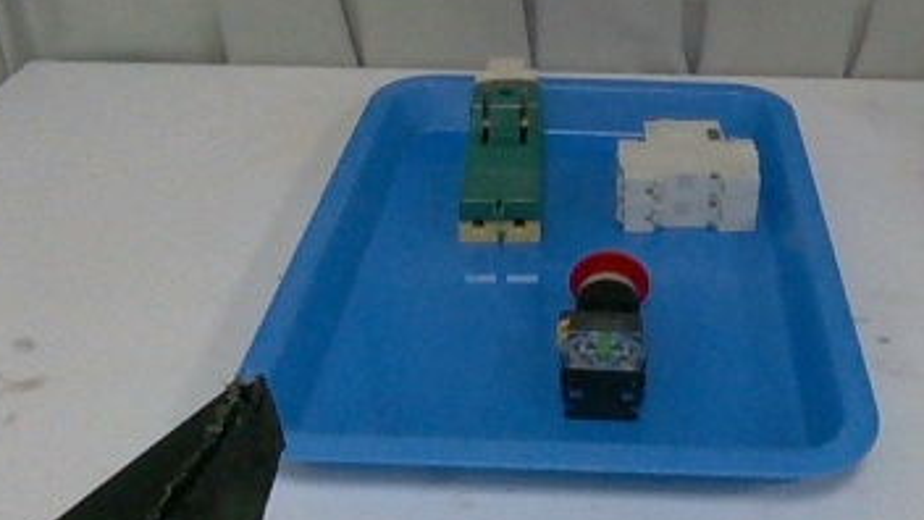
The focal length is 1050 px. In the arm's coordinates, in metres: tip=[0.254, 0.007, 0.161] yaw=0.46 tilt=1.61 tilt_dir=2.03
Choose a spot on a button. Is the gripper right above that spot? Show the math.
Button: pixel (605, 337)
Going straight down, the gripper lands: below the picture
Gap right in the picture ≈ 0.002 m
Gap up in the picture ≈ 0.292 m
Picture right, in the arm's axes = (cos(yaw), sin(yaw)) = (cos(0.46), sin(0.46)) = (0.896, 0.444)
Picture up, in the arm's axes = (-sin(yaw), cos(yaw)) = (-0.444, 0.896)
Move = gap right × picture right + gap up × picture up = 0.002 × (0.896, 0.444) + 0.292 × (-0.444, 0.896) = (-0.128, 0.263) m
New position = tip + move = (0.254, 0.007) + (-0.128, 0.263) = (0.126, 0.270) m
Length of the move = √((-0.128)² + 0.263²) = 0.292 m
Lined up (within 0.02 m)? 0.292 ≥ 0.02, so no
